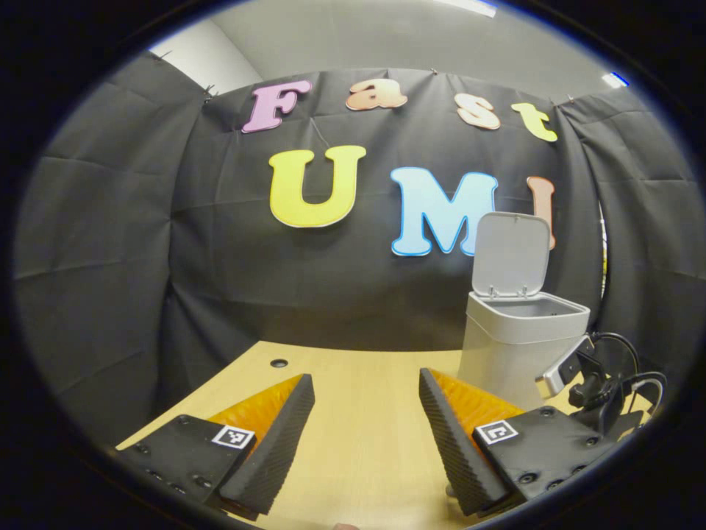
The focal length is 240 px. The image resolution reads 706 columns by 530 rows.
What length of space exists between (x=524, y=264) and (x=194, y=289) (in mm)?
1157

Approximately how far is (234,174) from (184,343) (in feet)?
2.937

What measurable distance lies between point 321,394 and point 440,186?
0.835m

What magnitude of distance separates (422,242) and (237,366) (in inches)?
29.69

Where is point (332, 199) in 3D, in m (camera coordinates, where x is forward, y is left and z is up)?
(0.782, 0.071, 0.259)

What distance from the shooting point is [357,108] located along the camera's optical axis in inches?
31.45

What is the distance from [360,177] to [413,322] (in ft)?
1.993

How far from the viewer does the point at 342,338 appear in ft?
2.598

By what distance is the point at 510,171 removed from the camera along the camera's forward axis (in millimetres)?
748

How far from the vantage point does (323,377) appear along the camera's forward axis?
1.940 feet

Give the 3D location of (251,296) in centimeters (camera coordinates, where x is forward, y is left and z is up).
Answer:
(81.0, 38.0, -12.9)

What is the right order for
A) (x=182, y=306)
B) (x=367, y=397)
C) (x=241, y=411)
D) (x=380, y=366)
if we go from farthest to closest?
(x=182, y=306)
(x=380, y=366)
(x=367, y=397)
(x=241, y=411)

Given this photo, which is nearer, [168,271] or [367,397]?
[367,397]

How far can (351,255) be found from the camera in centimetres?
77.6

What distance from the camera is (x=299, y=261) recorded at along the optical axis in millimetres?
789

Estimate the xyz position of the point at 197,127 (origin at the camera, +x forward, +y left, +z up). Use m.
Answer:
(0.808, 0.810, 0.807)

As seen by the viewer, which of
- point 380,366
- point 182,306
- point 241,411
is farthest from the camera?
point 182,306

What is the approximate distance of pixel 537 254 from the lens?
44.9 centimetres

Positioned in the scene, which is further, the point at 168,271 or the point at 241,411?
the point at 168,271

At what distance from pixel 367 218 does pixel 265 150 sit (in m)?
0.535

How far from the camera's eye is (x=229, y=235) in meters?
0.808

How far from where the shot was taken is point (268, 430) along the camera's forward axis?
2.75 inches

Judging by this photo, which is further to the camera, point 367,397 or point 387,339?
point 387,339
